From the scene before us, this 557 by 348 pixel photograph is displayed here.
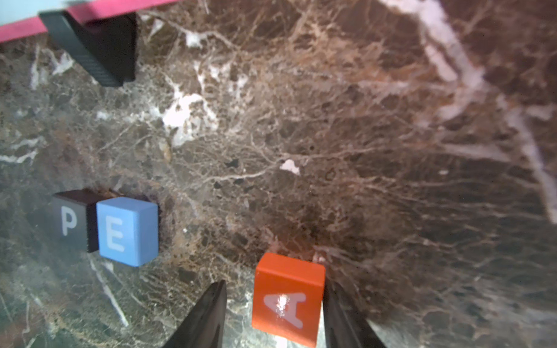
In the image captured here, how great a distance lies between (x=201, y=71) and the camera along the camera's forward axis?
0.10m

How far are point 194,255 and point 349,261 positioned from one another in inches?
3.32

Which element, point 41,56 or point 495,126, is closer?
point 495,126

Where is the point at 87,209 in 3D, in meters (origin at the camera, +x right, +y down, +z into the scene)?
(-0.111, 0.019, 0.113)

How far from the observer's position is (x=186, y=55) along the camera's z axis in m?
0.10

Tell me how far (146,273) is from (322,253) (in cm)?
11.3

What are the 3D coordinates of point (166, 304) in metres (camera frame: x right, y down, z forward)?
(-0.071, 0.078, 0.126)

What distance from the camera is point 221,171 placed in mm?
104

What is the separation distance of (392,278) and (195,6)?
14.7 cm

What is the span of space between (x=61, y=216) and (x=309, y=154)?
15.2cm

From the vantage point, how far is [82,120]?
12.5 cm

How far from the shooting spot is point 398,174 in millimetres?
84

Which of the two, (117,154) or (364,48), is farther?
(117,154)

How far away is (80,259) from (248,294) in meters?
0.13

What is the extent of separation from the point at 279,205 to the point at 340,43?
0.07m

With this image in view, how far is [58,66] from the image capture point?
12.4 cm

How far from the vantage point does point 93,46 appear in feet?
0.28

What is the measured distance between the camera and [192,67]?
0.10 metres

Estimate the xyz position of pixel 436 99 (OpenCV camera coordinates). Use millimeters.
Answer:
(58, -26, 78)

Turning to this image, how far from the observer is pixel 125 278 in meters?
0.13

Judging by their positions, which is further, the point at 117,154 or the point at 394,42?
the point at 117,154
